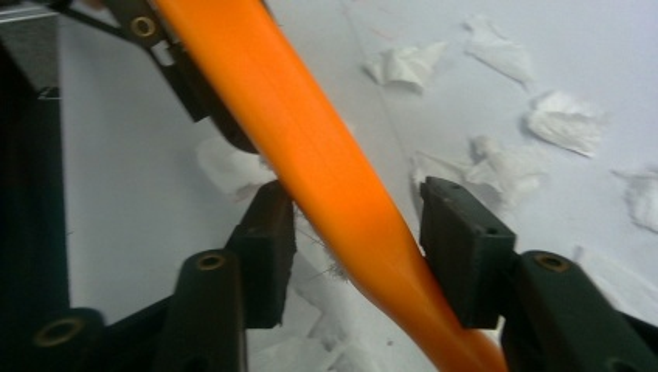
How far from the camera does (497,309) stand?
0.246 feet

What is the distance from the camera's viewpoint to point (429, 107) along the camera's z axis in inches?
8.99

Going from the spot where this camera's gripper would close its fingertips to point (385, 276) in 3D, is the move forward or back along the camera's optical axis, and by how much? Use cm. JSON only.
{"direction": "back", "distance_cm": 2.7}

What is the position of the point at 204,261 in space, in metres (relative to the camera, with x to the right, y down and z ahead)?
(-0.026, 0.016, 0.069)

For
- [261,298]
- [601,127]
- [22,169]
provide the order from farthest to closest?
[601,127], [22,169], [261,298]

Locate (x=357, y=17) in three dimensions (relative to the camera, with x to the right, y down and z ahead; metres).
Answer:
(0.022, -0.125, 0.251)

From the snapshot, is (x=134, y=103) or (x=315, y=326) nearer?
(x=315, y=326)

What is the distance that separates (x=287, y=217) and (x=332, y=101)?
0.15m

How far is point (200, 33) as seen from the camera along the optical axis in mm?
97

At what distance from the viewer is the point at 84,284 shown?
17.6cm

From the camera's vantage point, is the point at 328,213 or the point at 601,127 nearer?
the point at 328,213

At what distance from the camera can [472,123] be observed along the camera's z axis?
0.23 meters

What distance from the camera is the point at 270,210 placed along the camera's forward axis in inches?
3.32

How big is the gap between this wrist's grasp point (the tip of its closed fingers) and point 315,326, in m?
0.09

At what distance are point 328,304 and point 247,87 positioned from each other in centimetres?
13.3

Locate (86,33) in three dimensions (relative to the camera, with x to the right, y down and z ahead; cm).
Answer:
(-16.5, -10.4, 22.8)

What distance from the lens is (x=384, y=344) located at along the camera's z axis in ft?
0.57

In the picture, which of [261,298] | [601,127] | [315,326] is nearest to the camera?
[261,298]

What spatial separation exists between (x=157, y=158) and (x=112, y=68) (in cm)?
7.5

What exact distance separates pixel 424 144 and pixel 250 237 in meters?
0.17

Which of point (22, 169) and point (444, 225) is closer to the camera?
point (444, 225)

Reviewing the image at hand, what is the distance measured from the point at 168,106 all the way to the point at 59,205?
83mm

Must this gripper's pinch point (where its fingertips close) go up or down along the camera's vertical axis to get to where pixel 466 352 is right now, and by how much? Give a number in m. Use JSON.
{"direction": "down", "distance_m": 0.035}

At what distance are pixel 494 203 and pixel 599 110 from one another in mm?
114

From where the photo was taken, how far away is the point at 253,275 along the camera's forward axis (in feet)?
0.24

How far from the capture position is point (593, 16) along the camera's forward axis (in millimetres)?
267

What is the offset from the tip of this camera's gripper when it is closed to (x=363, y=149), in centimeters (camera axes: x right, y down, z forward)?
(1.4, -2.9, 10.2)
